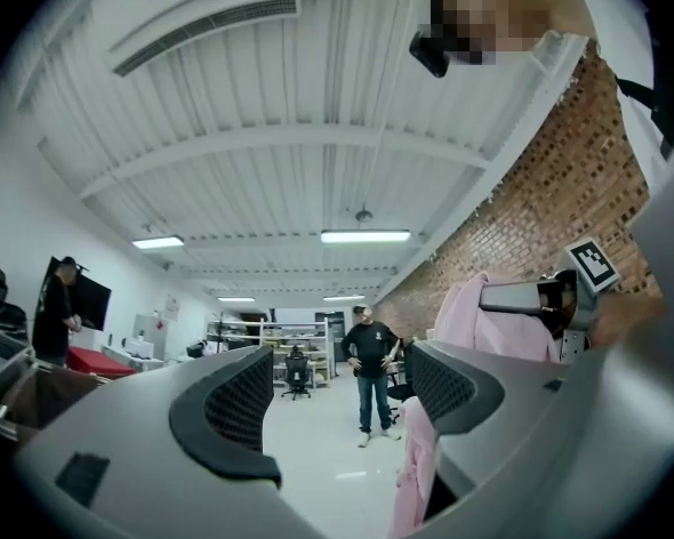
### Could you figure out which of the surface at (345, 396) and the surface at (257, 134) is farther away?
The surface at (345, 396)

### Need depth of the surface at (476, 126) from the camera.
1.07 meters

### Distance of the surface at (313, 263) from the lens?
3.89 meters

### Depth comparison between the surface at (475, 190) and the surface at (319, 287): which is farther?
The surface at (319, 287)

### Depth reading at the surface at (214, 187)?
1.77 meters

